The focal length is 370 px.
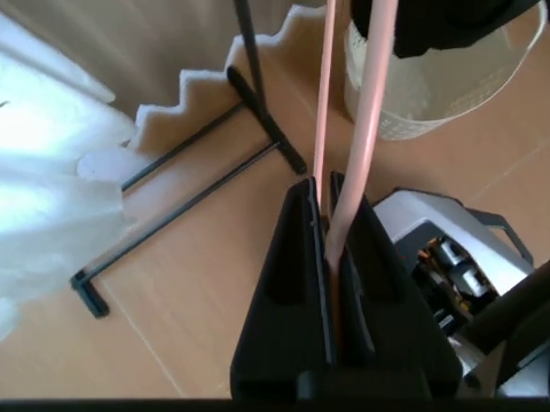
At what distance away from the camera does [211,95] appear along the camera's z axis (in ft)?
4.027

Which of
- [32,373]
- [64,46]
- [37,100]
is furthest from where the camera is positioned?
[32,373]

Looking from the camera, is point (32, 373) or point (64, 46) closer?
point (64, 46)

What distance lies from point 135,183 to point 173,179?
0.393 ft

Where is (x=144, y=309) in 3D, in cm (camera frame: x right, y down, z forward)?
(-40.3, 32.2, 118.6)

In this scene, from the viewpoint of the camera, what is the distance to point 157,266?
1.193 metres

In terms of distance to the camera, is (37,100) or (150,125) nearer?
(37,100)

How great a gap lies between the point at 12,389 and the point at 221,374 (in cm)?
64.8

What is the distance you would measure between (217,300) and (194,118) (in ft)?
1.910

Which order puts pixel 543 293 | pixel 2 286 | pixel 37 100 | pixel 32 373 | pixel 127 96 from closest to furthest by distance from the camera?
pixel 543 293
pixel 2 286
pixel 37 100
pixel 127 96
pixel 32 373

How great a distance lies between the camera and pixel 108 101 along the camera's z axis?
842mm

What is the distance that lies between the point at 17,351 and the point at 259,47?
4.028 feet

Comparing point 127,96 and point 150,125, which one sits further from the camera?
point 150,125

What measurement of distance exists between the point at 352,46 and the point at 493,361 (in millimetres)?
772

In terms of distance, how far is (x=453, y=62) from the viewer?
1.095 metres

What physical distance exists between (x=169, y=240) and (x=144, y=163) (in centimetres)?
25.9

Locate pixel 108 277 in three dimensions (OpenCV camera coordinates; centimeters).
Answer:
(-52.0, 22.4, 119.9)

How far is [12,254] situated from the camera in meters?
0.489

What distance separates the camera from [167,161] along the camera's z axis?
1.211 metres

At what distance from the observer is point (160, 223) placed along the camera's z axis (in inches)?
46.62

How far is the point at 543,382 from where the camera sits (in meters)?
0.273

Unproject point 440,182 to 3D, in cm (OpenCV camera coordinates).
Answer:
(52.2, -7.4, 116.0)

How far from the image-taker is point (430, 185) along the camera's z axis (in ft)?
3.807
